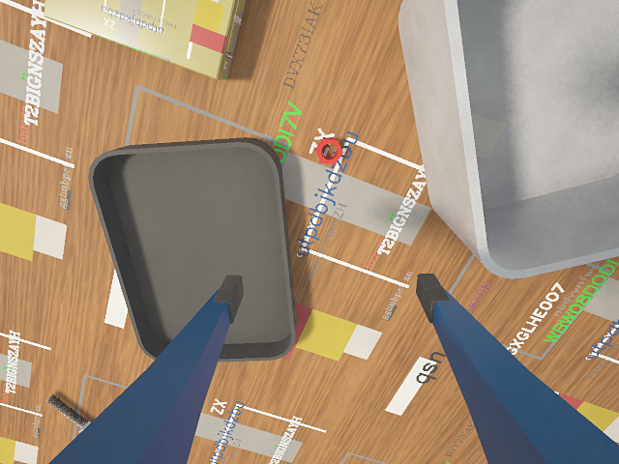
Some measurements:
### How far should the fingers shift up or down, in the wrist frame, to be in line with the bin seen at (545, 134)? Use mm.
up: 49 mm

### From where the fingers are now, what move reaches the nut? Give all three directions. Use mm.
right: 6 mm, up: 34 mm and forward: 107 mm

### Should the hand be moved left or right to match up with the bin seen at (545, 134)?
right

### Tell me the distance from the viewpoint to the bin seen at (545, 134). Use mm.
236 mm

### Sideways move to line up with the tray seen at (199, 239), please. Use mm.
left: 95 mm

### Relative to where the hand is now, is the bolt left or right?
left

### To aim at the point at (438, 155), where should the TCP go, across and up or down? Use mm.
right: 63 mm and up: 42 mm

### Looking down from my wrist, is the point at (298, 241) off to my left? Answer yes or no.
yes

